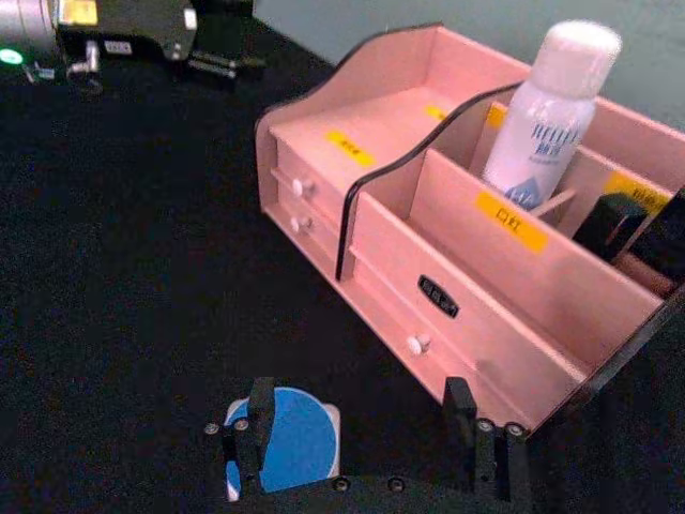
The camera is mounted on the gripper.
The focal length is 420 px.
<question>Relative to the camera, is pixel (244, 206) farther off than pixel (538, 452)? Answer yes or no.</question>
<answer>Yes.</answer>
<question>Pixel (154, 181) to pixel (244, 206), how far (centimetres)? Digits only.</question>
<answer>9.3</answer>
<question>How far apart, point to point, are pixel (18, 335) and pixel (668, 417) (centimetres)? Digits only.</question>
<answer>42.9</answer>
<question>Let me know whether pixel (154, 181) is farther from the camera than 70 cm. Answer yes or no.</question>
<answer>No.</answer>
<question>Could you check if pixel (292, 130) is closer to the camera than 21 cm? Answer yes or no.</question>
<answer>No.</answer>
